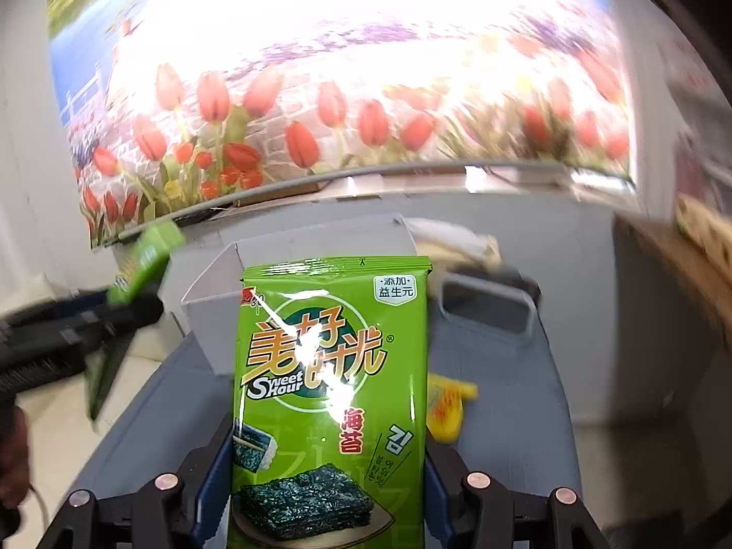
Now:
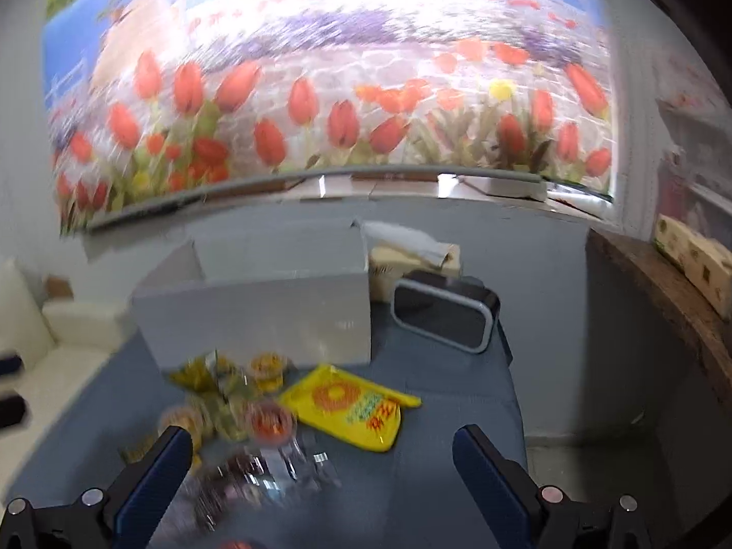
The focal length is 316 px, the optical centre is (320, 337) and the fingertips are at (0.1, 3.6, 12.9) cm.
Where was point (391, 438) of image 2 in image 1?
[456, 428]
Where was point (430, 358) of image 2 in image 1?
[480, 348]
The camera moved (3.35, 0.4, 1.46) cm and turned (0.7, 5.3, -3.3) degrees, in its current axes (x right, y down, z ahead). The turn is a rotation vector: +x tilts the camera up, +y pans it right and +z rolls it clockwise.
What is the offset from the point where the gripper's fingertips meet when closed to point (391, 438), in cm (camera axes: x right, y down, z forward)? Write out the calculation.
Match in image 1: (456, 428)
Lens distortion: too large to triangulate
Estimated depth ≈ 25.4 cm
Right of the camera ≈ 6.1 cm
Down from the camera ≈ 8.6 cm
From the fingertips = (right, down, depth) − fingertips = (6.1, 8.6, 25.4) − (0.1, 3.6, 12.9) = (6.0, 5.0, 12.5) cm
Between the fingers? no
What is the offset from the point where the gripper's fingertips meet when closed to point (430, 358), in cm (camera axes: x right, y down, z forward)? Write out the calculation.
Match in image 1: (480, 348)
Lens distortion: too large to triangulate
Estimated depth ≈ 36.0 cm
Right of the camera ≈ 13.1 cm
Down from the camera ≈ 2.4 cm
From the fingertips = (right, down, depth) − fingertips = (13.1, 2.4, 36.0) − (0.1, 3.6, 12.9) = (13.0, -1.2, 23.1) cm
Between the fingers? no
